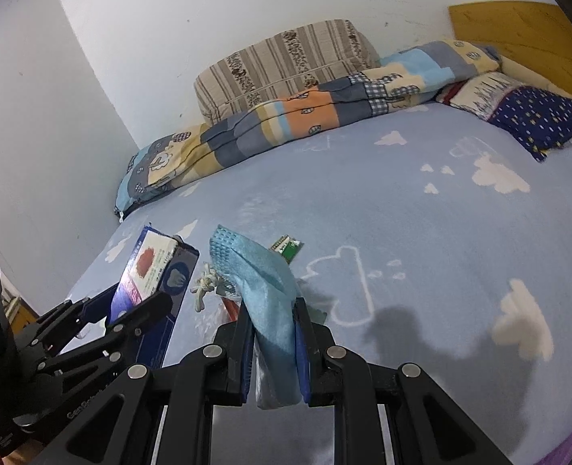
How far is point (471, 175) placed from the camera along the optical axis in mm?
351

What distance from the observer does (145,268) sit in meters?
0.161

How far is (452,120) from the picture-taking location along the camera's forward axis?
1.780ft

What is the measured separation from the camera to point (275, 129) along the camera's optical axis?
31.57 inches

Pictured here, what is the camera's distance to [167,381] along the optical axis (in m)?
0.062

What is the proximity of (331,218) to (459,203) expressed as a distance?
8.73 inches

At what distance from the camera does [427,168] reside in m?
0.422

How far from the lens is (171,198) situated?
91.3 cm

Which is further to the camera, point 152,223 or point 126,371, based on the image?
point 152,223

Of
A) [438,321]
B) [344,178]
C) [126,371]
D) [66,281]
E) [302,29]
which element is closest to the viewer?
[126,371]

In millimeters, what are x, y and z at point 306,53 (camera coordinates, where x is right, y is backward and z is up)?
(97, -823, 734)

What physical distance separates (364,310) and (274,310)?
0.643 feet

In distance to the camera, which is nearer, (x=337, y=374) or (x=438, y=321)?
(x=337, y=374)

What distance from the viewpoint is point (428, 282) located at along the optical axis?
25.3 centimetres

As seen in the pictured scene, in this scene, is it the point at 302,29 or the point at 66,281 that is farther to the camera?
the point at 302,29

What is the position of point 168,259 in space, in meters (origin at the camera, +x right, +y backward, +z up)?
(-0.082, -0.158, -0.018)

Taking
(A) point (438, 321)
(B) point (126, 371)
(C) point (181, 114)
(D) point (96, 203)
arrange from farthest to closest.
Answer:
1. (C) point (181, 114)
2. (D) point (96, 203)
3. (A) point (438, 321)
4. (B) point (126, 371)

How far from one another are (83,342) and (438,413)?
67.8 centimetres

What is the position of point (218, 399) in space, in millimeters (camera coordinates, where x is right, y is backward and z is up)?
(-20, -62, -51)

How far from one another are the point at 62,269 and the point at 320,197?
3.197 ft

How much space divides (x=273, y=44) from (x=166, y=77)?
0.588 meters

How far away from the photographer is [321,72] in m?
0.843

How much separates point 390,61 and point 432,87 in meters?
0.212
